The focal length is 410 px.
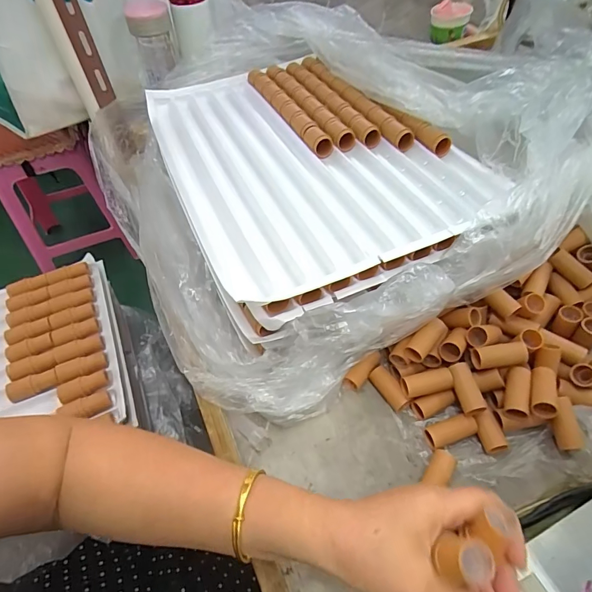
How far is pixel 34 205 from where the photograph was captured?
1.614m

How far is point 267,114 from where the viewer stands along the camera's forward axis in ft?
1.791

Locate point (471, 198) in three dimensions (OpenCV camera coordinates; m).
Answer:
(0.187, -0.104, 0.435)

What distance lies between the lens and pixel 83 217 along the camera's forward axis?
1726mm

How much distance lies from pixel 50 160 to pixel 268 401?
1.234 metres

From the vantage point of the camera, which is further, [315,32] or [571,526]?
[315,32]

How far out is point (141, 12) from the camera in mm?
619

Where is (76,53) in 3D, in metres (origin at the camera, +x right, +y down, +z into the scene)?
(-0.327, -0.362, 0.610)

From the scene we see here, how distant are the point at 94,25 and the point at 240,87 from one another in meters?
0.247

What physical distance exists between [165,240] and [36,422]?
0.270 m

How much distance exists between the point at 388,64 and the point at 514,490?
0.502 meters

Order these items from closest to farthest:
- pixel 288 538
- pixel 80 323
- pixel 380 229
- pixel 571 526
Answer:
1. pixel 288 538
2. pixel 571 526
3. pixel 380 229
4. pixel 80 323

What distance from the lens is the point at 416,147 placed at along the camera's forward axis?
0.492m

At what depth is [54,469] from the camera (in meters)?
0.286

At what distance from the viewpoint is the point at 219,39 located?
62.4cm

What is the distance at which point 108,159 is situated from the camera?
612 millimetres

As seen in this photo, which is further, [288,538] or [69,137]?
[69,137]

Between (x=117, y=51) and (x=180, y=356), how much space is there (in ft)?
1.834

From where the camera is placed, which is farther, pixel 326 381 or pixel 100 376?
pixel 100 376

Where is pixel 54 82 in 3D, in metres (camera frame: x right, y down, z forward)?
(-0.350, -0.310, 0.592)

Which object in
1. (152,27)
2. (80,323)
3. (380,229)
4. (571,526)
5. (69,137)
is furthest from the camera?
(69,137)

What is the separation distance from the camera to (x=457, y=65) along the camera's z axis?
1.625ft

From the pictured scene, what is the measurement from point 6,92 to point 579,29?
0.843m
